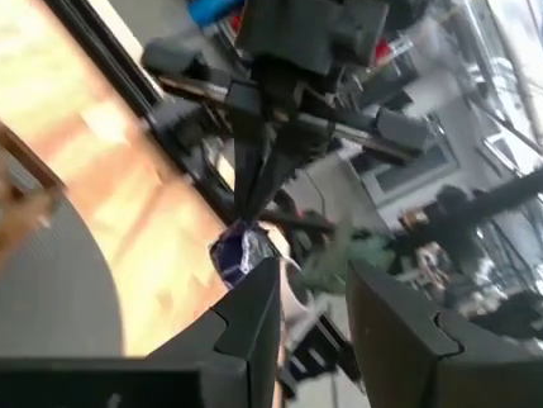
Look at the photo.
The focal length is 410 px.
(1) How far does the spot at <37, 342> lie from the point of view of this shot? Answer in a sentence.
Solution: Along the camera's viewing axis, the spot at <37, 342> is 32.8cm out.
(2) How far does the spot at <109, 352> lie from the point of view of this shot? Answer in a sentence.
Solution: Along the camera's viewing axis, the spot at <109, 352> is 38.1cm out.
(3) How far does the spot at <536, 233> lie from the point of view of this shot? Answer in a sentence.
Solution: Along the camera's viewing axis, the spot at <536, 233> is 463.5cm out.
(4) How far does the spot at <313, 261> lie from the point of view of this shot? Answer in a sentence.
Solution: Along the camera's viewing axis, the spot at <313, 261> is 65.9cm out.
